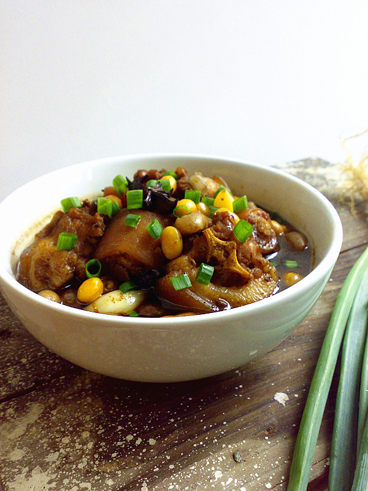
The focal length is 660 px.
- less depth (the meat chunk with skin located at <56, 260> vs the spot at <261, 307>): the spot at <261, 307>
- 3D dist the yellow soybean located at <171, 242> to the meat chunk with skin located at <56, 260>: 55 mm
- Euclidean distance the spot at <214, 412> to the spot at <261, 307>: 53 mm
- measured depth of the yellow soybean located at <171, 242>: 289 mm
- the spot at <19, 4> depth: 404 mm
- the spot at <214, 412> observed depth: 266 mm
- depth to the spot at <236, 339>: 247 mm
